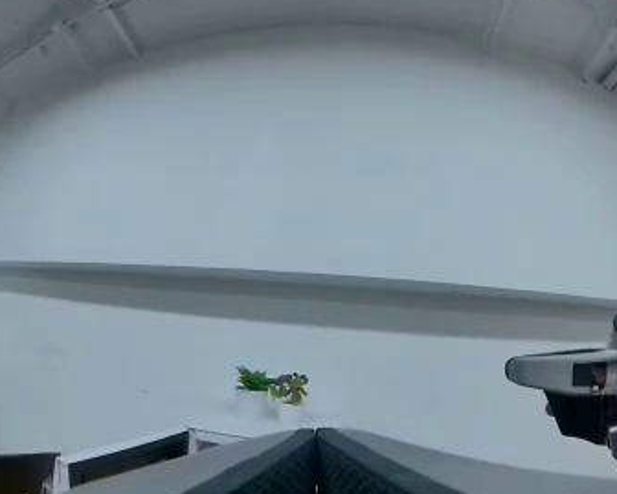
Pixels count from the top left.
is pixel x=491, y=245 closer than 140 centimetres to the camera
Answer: Yes
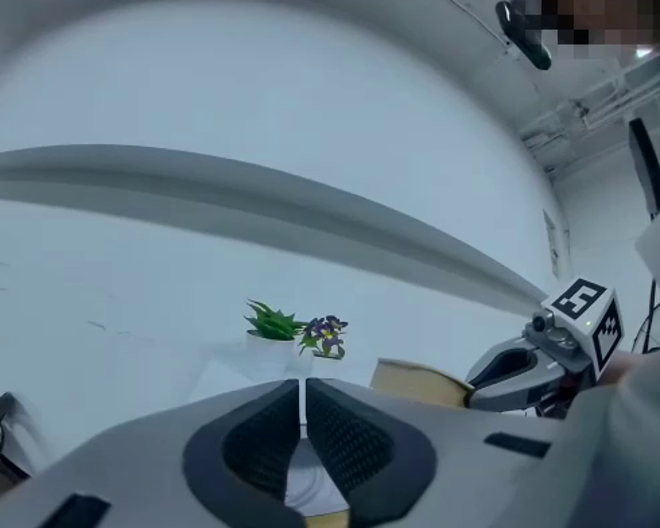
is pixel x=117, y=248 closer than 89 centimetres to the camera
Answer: Yes
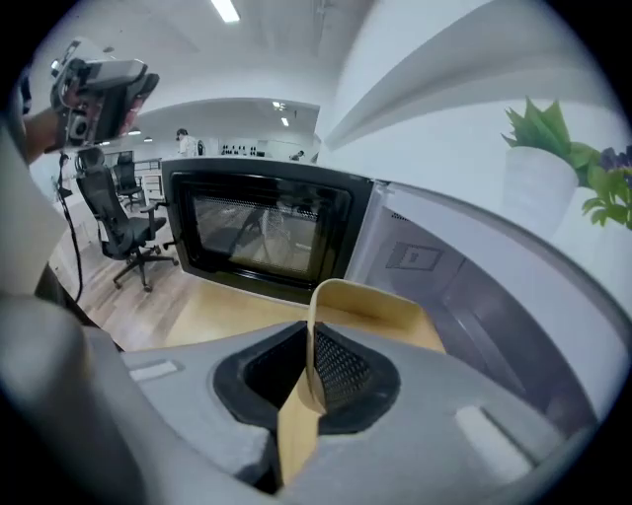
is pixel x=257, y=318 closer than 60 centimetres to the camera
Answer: Yes
